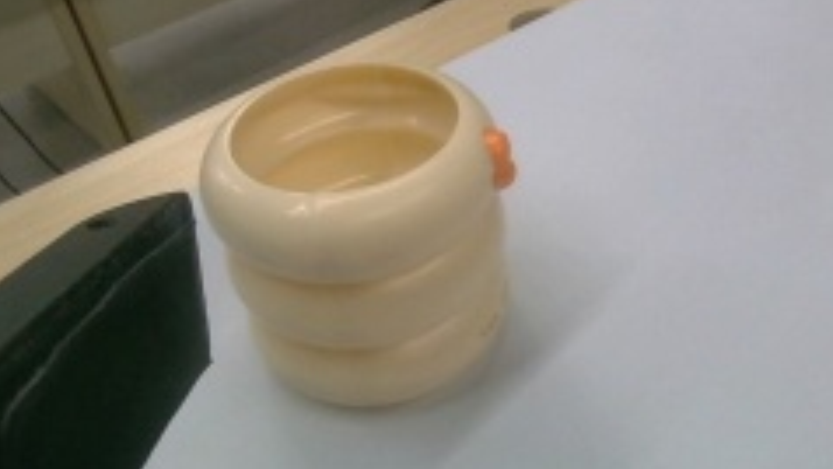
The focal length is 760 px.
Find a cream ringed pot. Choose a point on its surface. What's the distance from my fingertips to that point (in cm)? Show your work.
Where the fingertips would meet: pixel (551, 218), depth ≈ 11.4 cm
Cream ringed pot: pixel (358, 225), depth ≈ 22.7 cm
Forward = object depth - fingertip depth = 22.7 - 11.4 = 11.3 cm
Right of the fingertips ≈ -4.8 cm
Down from the fingertips ≈ 1.0 cm
Distance = sqrt(forward^2 + right^2 + down^2) = sqrt(11.3^2 + (-4.8)^2 + 1.0^2) = 12.3 cm
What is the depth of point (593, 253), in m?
0.340
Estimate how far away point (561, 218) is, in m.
0.360
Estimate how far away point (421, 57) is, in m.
0.526
